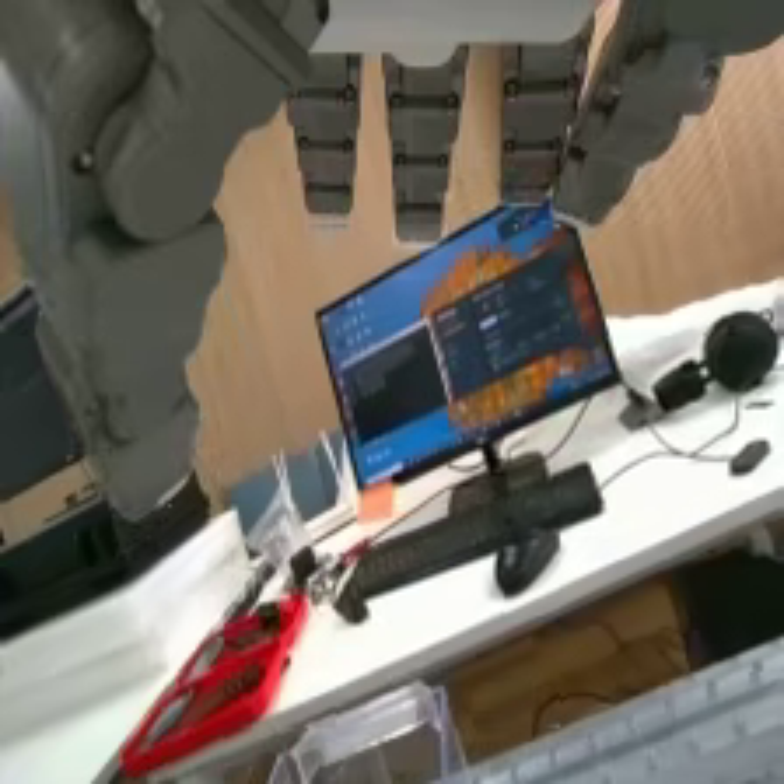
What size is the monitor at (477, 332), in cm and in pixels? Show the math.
Physical size ≈ 53.5 cm
Edges: (337, 397), (588, 281)
Size in pixels = √((588 - 337)² + (397 - 281)²) = 277 px
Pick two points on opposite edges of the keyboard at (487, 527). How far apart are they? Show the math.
Physical size ≈ 43.6 cm
Edges: (350, 579), (596, 487)
Size in pixels = √((596 - 350)² + (579 - 487)²) = 263 px
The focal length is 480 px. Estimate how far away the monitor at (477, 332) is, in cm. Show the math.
Depth = focal length × physical size / size in pixels = 480 × 53.5 / 277 = 92.7 cm
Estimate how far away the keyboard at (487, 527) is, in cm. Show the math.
Depth = focal length × physical size / size in pixels = 480 × 43.6 / 263 = 79.6 cm
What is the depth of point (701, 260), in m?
2.353
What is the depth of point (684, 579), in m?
0.970
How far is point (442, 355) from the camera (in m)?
0.981
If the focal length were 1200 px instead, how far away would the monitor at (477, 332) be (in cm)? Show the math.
Depth = focal length × physical size / size in pixels = 1200 × 53.5 / 277 = 231.8 cm
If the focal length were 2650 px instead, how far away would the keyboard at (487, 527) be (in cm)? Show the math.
Depth = focal length × physical size / size in pixels = 2650 × 43.6 / 263 = 439.3 cm
